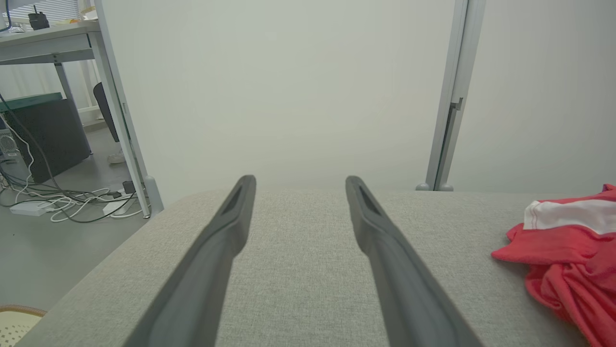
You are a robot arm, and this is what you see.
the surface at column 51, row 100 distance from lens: 140.3 cm.
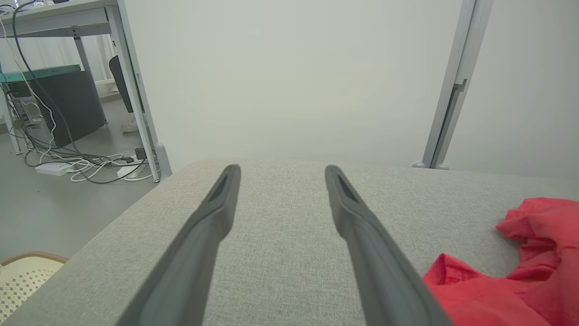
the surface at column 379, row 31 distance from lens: 56.9 cm.
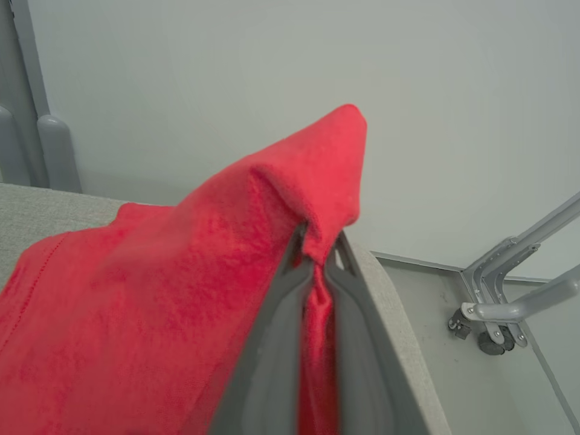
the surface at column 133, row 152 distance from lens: 48.0 cm.
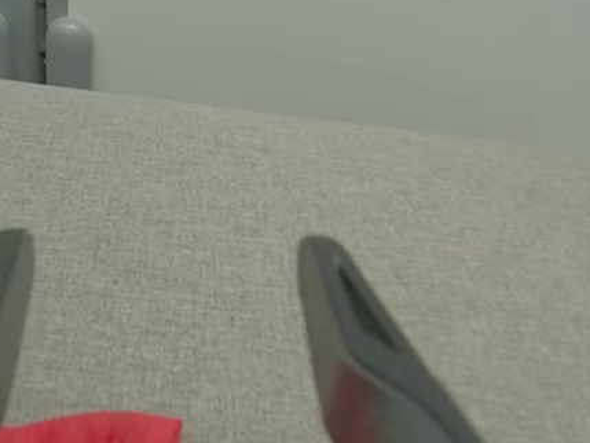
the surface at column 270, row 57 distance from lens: 54.6 cm.
